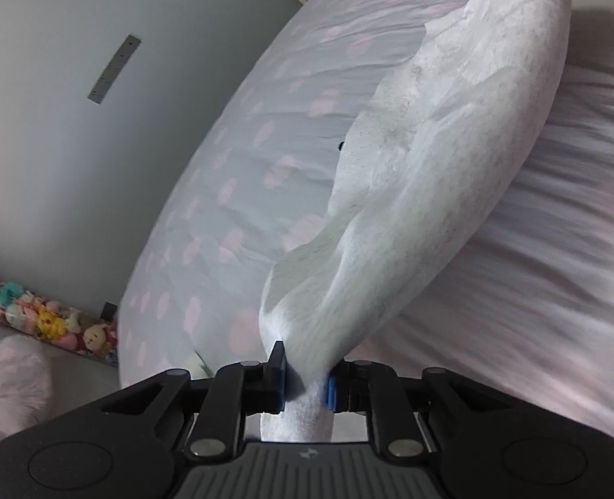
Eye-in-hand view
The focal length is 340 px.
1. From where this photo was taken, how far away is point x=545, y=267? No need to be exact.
around 19 centimetres
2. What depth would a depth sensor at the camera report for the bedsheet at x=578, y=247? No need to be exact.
around 18 centimetres
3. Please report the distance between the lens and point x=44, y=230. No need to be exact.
around 155 centimetres
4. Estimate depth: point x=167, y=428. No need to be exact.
around 7 centimetres
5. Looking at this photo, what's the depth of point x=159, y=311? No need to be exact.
around 75 centimetres
